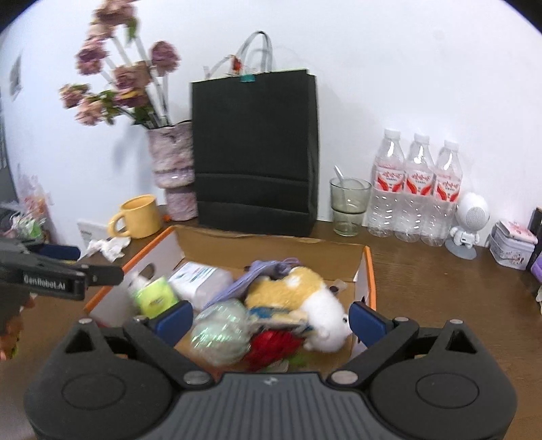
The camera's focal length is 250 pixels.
**Question:** How far would I have to move to get from point (431, 232) to point (87, 135) in a straight line? I need it in centimetres. A rough figure will do.
**Answer:** approximately 120 cm

**Question:** Say the depth of point (456, 220). I need it in centimetres. A rough figure will do.
**Answer:** approximately 44 cm

**Question:** Report the depth value at point (87, 135). I need it in centimetres. A rough figure will do.
**Answer:** approximately 75 cm

**Question:** Point (274, 116) nearer to the lens than point (181, 72)? (Y/N)
**Answer:** Y

**Question:** From this vantage point, how far off is point (365, 290)? I need it in centimetres. A rough figure will do.
**Answer:** approximately 29 cm

**Question:** So how far away from us is point (431, 232) in this picture? I need it in centimetres. A rough figure will do.
**Answer:** approximately 47 cm

**Question:** Give me the depth of point (135, 237). I need it in centimetres. A rough figure will do.
**Answer:** approximately 55 cm

**Question:** What distance is there between point (456, 220) and point (365, 290)? I need it in centimetres. A rough figure will do.
**Answer:** approximately 34 cm

